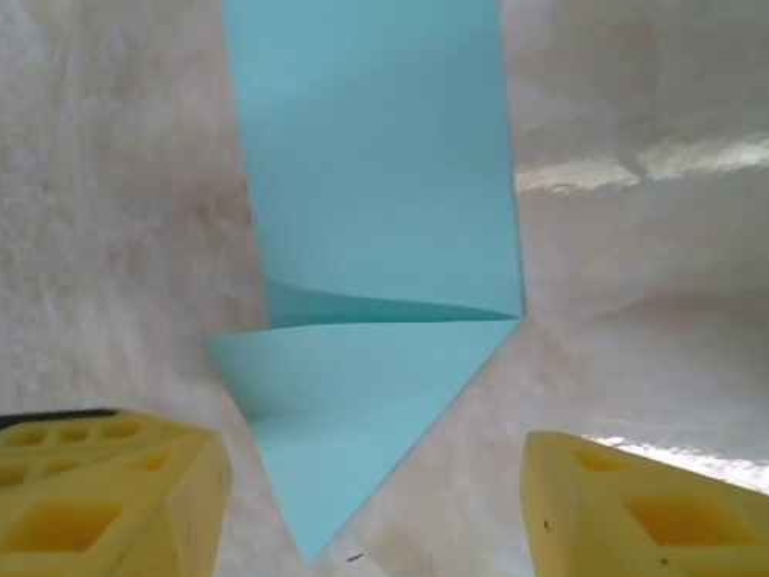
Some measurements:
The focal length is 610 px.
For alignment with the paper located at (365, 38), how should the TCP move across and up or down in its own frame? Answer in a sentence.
To center the paper located at (365, 38) on the tool axis, the gripper moves 0.2 centimetres to the left and 4.9 centimetres up.

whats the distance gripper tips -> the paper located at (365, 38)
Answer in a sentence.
The gap between the jaw tips and the paper located at (365, 38) is about 10.3 centimetres.

